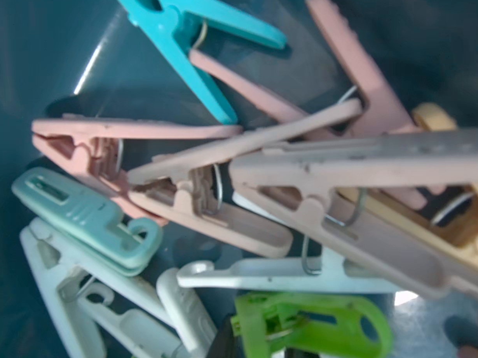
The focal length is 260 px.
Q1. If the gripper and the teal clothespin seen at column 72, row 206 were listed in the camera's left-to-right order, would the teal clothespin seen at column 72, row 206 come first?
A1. yes

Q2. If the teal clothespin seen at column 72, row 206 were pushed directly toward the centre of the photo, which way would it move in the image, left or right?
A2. right

